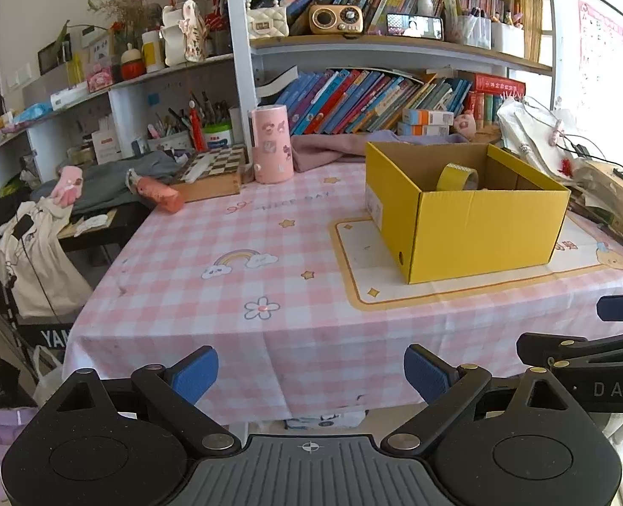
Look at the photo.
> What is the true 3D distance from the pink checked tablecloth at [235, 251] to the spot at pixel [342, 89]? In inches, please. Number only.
23.5
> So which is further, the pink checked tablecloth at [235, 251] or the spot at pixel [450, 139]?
spot at pixel [450, 139]
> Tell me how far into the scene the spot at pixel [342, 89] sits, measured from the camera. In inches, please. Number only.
31.1
